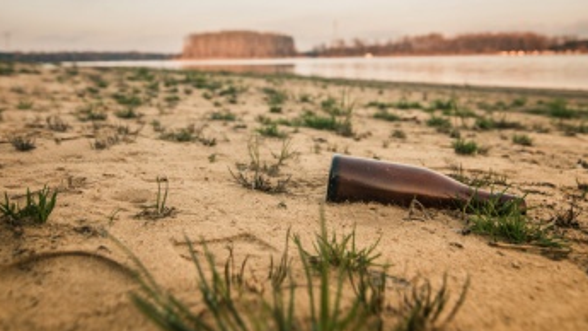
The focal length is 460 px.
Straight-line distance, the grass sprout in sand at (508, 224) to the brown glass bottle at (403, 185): 13.4cm.
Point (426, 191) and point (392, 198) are 4.6cm apart.
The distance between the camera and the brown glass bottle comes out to 59.2cm.
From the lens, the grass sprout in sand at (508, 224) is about 50.2cm away.
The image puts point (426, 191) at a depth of 59.5cm.
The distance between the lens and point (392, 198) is 59.1cm.
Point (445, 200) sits 59.3cm from the camera.
